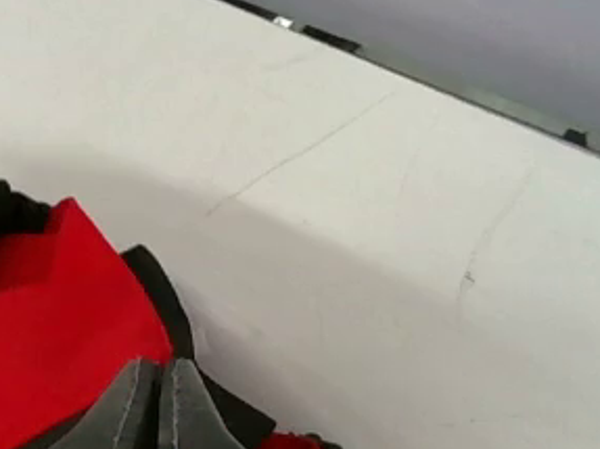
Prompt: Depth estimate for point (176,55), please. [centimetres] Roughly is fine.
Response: 42 centimetres

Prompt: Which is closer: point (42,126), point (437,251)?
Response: Point (437,251)

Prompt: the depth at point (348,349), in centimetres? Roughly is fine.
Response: 32 centimetres

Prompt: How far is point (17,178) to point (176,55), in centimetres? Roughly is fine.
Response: 10 centimetres

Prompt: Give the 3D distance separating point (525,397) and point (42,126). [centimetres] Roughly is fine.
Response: 28 centimetres

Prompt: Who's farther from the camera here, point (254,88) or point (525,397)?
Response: Point (254,88)

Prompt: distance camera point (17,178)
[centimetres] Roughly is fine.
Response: 42 centimetres

